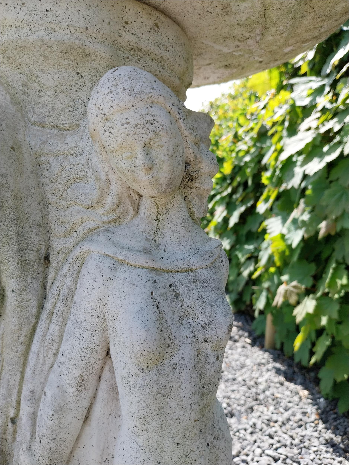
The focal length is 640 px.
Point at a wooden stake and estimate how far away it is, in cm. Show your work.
Position in the image: (269, 333)
Endpoints: (269, 313), (270, 348)
Size in the image = √((270 − 269)² + (348 − 313)²) = 35 px
Physical size ≈ 11.9 cm
Depth = focal length × physical size / size in the image = 640 × 11.9 / 35 = 217.6 cm
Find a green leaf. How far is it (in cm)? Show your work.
Position in the image: (296, 143)
Endpoints: (278, 156), (315, 130)
Size in the image = √((315 − 278)² + (156 − 130)²) = 45 px
Physical size ≈ 12.1 cm
Depth = focal length × physical size / size in the image = 640 × 12.1 / 45 = 172.1 cm
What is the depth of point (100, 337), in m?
0.996
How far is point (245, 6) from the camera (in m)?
1.042
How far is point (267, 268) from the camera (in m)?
2.081
